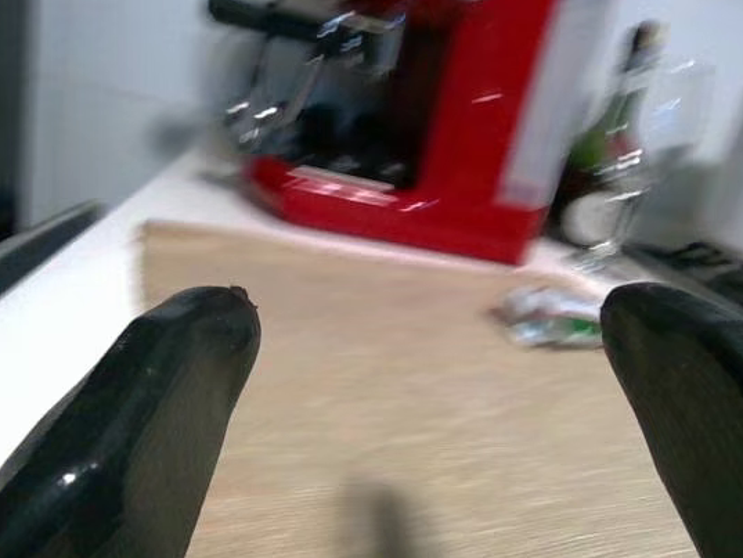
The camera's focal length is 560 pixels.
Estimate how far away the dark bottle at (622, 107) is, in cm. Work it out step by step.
Physical span ≈ 23.6 cm
Edge pixels: (571, 243), (656, 22)
Span in the image = √((656 - 571)² + (243 - 22)²) = 237 px
Distance = focal length · physical span / span in the image = 560 · 23.6 / 237 = 55.8 cm
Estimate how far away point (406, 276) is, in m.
0.373
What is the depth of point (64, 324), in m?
0.215
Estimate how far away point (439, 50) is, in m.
0.433
